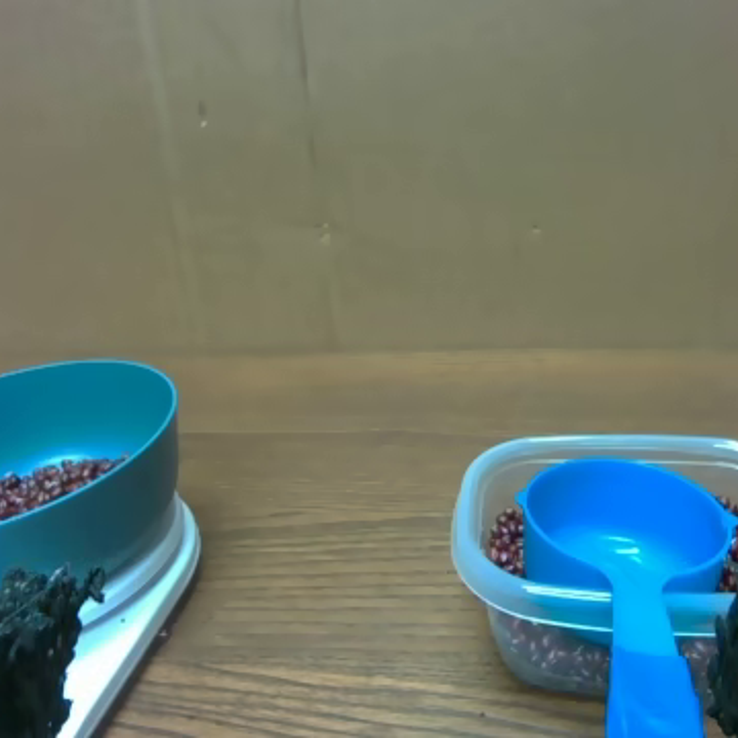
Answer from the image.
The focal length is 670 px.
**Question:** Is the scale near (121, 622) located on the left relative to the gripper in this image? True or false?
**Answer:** True.

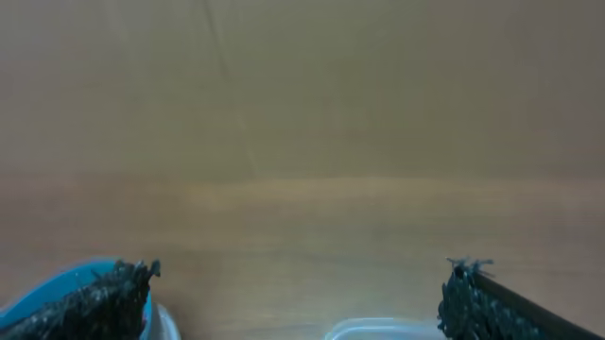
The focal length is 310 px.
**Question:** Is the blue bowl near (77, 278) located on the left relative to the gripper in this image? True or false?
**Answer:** True.

